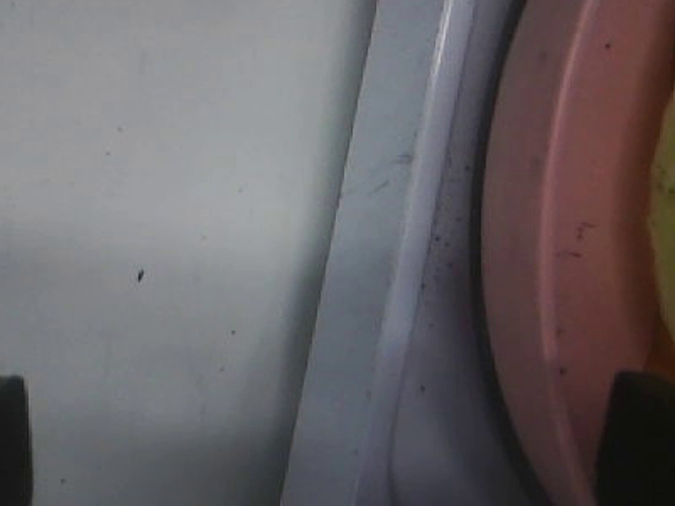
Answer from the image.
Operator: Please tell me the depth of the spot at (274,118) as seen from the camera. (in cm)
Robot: 21.7
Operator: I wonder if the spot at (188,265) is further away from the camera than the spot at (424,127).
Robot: yes
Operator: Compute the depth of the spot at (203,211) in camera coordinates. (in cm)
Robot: 21.2
